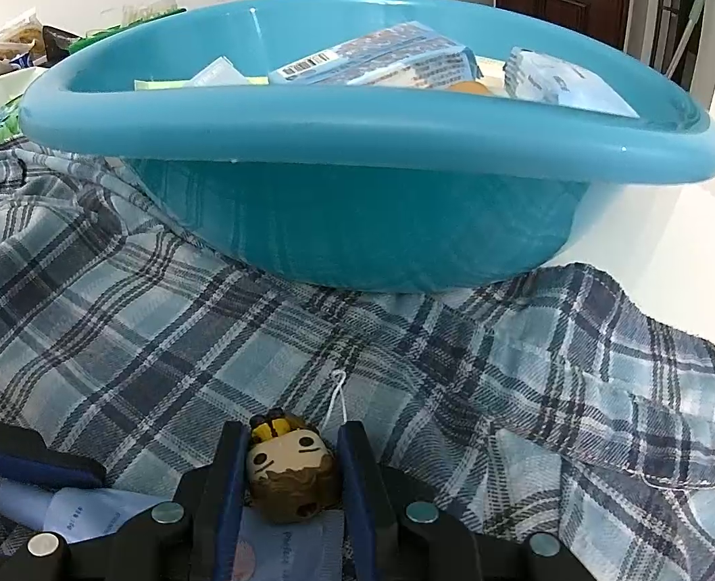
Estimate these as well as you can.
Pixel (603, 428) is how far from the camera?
about 126 mm
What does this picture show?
A gripper is positioned around a small figurine on plaid fabric, with a large teal tub of packaged items behind it.
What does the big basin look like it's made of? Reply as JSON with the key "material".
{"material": "plastic"}
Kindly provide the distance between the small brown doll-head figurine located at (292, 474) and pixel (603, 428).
about 111 mm
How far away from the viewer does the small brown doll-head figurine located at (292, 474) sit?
about 98 mm
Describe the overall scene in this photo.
A large teal basin holding several packaged items stands on a surface partly covered by a blue and grey plaid cloth. In the foreground, the two jaws of a gripper are on either side of a small figurine with a brown and cream head. Other packages are visible at the upper left, and a light blue item with printing lies near the gripper.
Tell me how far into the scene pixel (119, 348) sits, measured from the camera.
about 150 mm
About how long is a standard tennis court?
A standard tennis court is about 23.8 metres (78 feet) long.
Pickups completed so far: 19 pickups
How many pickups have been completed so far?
19 pickups
